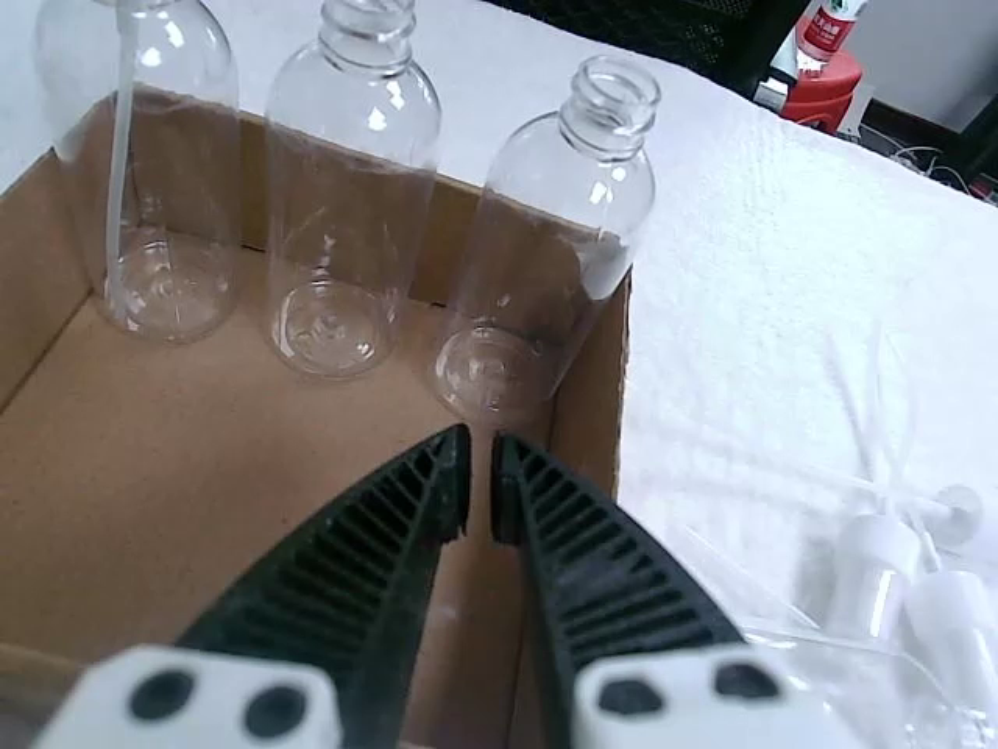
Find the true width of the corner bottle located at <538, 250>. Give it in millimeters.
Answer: 44 mm
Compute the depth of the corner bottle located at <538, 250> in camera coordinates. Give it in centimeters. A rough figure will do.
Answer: 18 cm
